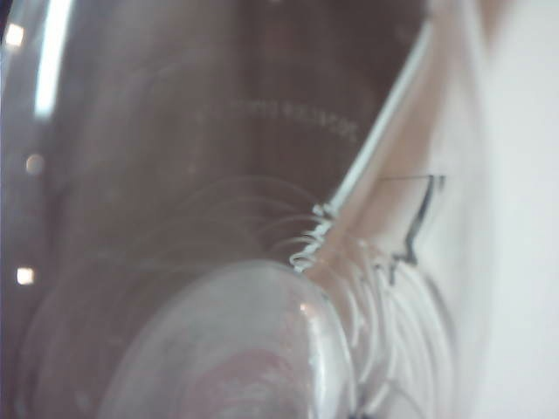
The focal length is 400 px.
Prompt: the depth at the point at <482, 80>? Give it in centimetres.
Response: I'd say 41.9 cm.

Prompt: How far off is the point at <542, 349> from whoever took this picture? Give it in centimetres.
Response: Roughly 22.6 cm.

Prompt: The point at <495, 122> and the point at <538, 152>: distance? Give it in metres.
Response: 0.067 m or so.

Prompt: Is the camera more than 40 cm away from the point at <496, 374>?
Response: Nope.

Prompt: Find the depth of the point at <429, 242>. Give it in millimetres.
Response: I'd say 340 mm.

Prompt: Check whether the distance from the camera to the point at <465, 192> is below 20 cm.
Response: Nope.

